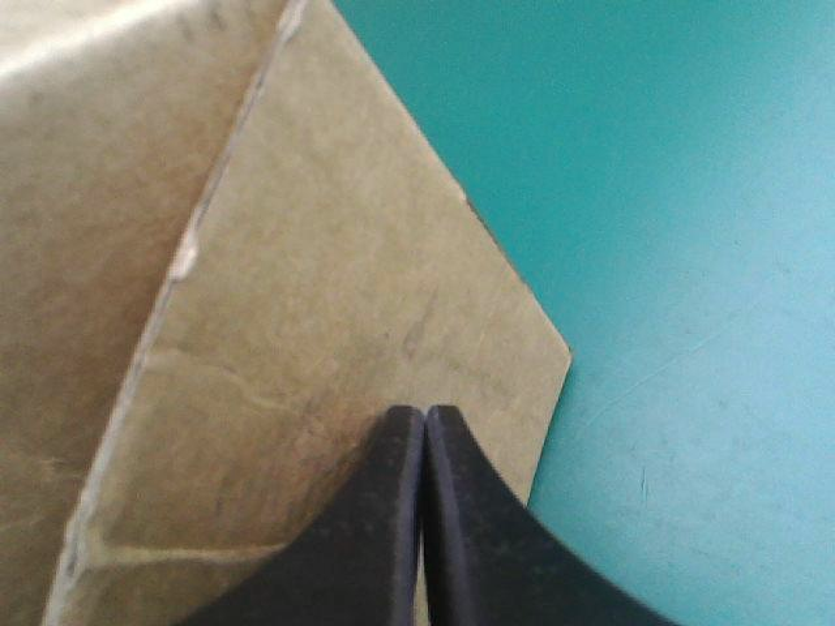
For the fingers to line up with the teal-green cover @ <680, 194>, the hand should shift 4.1 inches right.
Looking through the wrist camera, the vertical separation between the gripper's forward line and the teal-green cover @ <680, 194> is 0.6 inches up.
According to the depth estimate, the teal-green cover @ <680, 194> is 10.1 inches from the camera.
